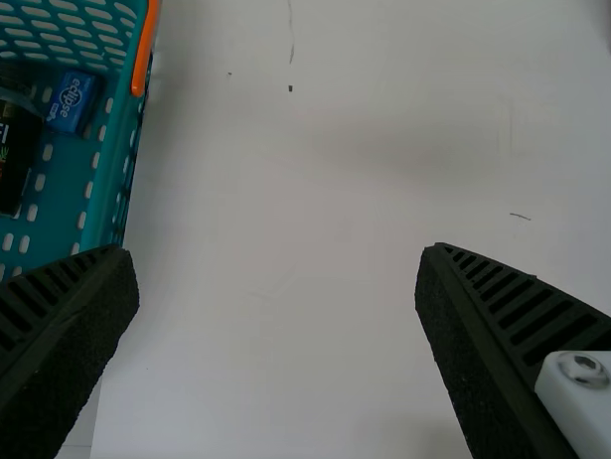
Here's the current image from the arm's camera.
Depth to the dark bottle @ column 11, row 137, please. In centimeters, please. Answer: about 39.6 cm
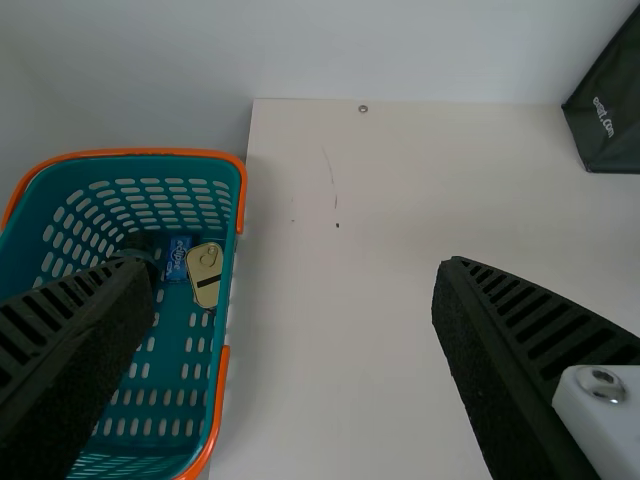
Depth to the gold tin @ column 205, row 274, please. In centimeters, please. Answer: about 56.9 cm
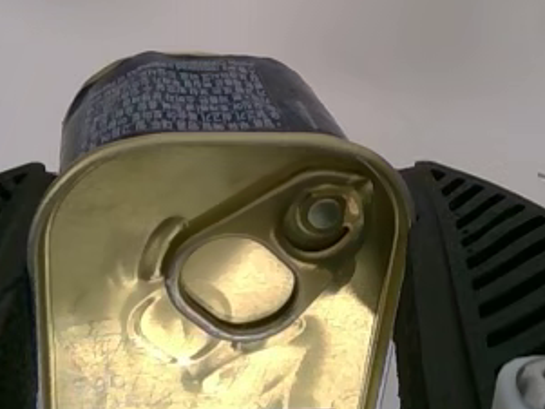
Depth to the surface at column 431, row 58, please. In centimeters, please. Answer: about 32.9 cm
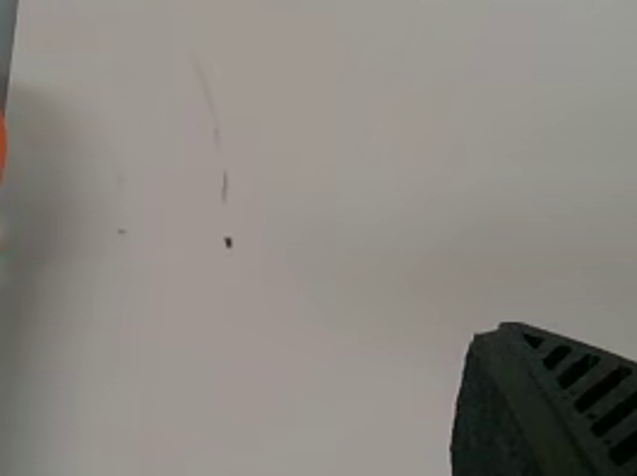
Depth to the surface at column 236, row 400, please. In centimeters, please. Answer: about 46.2 cm
